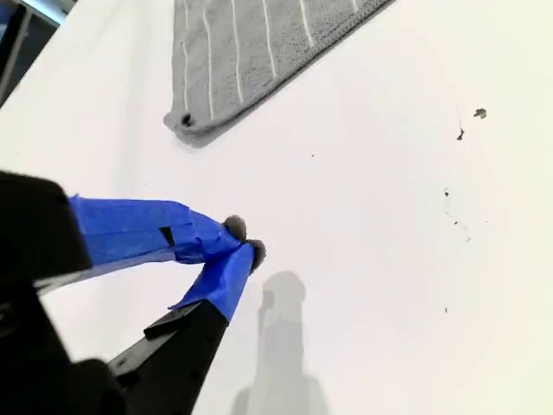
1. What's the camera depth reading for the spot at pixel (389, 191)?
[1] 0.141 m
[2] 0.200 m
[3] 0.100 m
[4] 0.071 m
[1]
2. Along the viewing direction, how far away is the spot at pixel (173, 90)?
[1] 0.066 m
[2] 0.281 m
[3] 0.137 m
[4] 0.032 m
[2]
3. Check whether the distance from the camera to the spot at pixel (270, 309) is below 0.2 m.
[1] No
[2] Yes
[2]
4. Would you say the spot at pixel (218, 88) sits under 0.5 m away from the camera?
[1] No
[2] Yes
[2]
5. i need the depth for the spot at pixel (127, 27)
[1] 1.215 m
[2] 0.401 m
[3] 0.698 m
[2]
